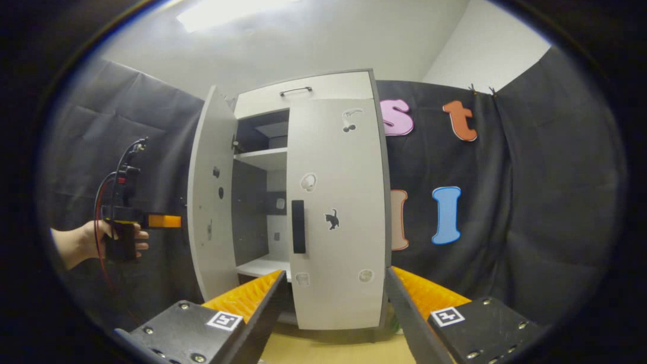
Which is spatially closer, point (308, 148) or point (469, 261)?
point (308, 148)

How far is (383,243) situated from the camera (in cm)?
44.8

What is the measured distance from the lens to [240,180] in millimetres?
645

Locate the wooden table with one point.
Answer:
(344, 361)

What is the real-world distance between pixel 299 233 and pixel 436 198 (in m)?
0.666

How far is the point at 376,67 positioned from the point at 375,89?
1.903 meters

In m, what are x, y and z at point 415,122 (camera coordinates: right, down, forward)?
(0.449, -0.342, 0.824)

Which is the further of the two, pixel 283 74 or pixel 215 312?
pixel 283 74

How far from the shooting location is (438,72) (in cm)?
153.7

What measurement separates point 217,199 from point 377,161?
0.473 m

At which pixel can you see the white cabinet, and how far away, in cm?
(308, 93), 58.5 cm

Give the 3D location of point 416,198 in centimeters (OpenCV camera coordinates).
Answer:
(42.2, 8.2, 78.9)

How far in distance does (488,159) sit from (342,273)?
0.958m

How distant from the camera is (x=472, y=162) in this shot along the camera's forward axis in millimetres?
746

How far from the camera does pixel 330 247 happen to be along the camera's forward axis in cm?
46.5

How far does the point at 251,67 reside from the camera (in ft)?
5.722

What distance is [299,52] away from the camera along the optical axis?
1609mm

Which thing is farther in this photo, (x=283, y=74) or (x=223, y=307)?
(x=283, y=74)

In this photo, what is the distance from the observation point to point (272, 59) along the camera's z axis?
168.7 cm
